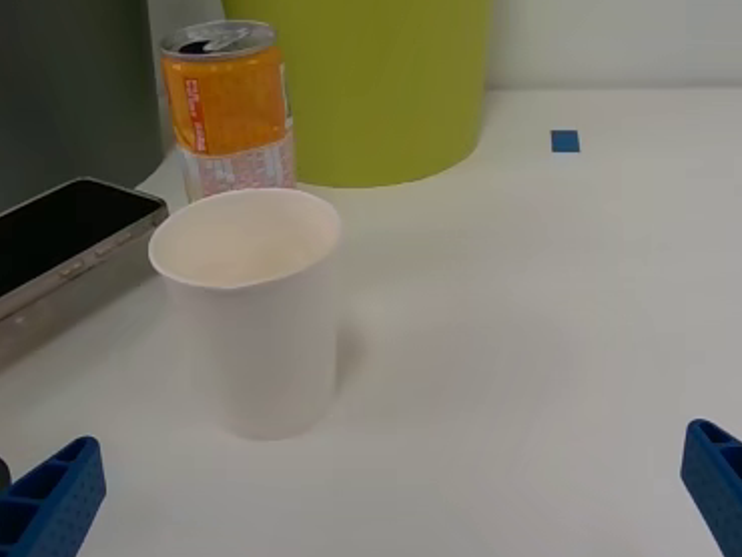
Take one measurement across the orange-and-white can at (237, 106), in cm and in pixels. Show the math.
True size ≈ 5.0 cm
Opposite edges: (171, 116), (286, 99)
Apparent size = √((286 - 171)² + (116 - 99)²) = 116 px
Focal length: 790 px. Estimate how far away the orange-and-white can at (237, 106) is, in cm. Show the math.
Distance from the camera = focal length × true size / apparent size = 790 × 5.0 / 116 = 34.1 cm
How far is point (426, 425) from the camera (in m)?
0.317
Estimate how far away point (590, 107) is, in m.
0.597
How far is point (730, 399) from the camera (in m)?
0.319
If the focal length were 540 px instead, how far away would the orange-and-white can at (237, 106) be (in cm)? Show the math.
Distance from the camera = focal length × true size / apparent size = 540 × 5.0 / 116 = 23.3 cm
